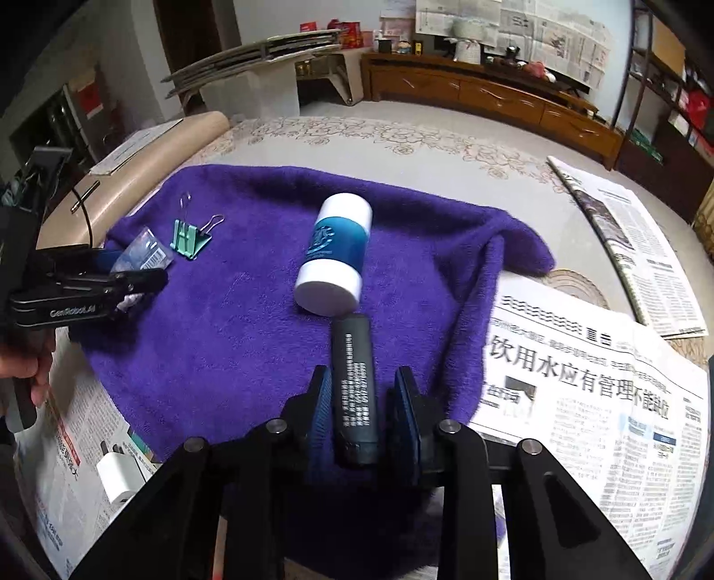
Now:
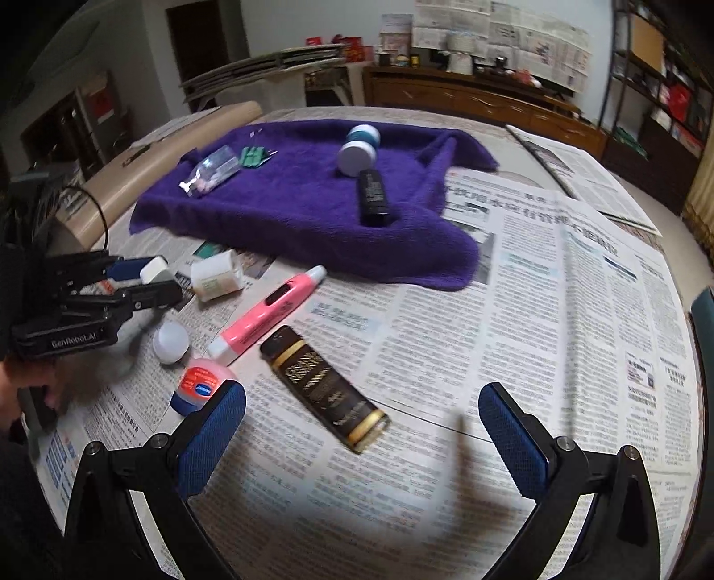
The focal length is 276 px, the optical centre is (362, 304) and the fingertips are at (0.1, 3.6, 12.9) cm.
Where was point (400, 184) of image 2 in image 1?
[408, 343]
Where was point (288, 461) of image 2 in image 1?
out of view
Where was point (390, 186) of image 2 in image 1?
[389, 349]
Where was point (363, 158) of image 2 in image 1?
[336, 294]
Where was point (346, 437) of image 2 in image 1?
out of view
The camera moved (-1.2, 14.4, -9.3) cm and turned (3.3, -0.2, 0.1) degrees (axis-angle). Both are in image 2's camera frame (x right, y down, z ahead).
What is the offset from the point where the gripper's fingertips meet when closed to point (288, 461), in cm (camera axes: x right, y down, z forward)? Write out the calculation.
In image 1: out of view, so can't triangulate
Depth ≈ 11.6 cm
Right of the camera ≈ -3.6 cm
Down from the camera ≈ 7.7 cm
From the fingertips = (right, down, depth) - fingertips = (-3.6, 7.7, 11.6) - (0.1, 3.6, 12.9) = (-3.7, 4.1, -1.3) cm
If I closed now, would that point be between the fingertips? no
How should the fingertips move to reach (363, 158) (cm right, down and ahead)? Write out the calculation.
In image 1: (336, 294)
Lens distortion: too large to triangulate
Depth ≈ 23.4 cm
Right of the camera ≈ 0.1 cm
Down from the camera ≈ -13.9 cm
From the fingertips = (right, down, depth) - fingertips = (0.1, -13.9, 23.4) - (0.1, 3.6, 12.9) = (0.0, -17.5, 10.5) cm
If I closed now, would that point be between the fingertips? no
